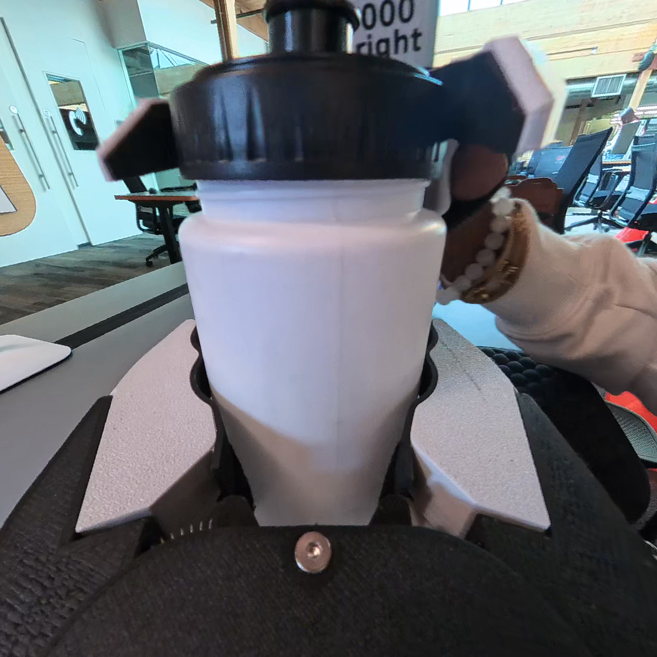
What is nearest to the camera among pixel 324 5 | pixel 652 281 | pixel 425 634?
pixel 425 634

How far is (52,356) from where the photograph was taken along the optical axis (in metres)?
0.37

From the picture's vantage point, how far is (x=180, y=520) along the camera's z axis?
0.201ft

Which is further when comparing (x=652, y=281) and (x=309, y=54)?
(x=652, y=281)

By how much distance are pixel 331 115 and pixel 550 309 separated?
8.80 inches

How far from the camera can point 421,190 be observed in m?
0.07

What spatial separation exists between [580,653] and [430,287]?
0.06 m

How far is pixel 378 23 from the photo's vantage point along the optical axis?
0.15m

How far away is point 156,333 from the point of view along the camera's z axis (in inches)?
16.90

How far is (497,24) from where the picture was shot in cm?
526.5

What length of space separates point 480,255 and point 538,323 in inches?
2.82

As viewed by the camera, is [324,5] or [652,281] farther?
[652,281]

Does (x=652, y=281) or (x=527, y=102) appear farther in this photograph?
(x=652, y=281)

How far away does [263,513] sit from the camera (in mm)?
96

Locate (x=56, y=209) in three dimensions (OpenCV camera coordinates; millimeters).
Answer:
(-3508, -1514, 3876)

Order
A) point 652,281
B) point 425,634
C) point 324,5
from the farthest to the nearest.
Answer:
point 652,281, point 324,5, point 425,634

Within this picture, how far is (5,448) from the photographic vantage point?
244mm

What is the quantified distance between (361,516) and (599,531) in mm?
62

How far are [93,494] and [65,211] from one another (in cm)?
542.3

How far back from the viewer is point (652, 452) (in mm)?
343

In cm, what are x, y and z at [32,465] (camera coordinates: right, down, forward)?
(-23.4, 10.9, 22.9)

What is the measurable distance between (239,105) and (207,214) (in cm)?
2.2

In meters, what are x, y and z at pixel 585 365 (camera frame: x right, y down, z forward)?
(0.192, 0.029, 0.238)
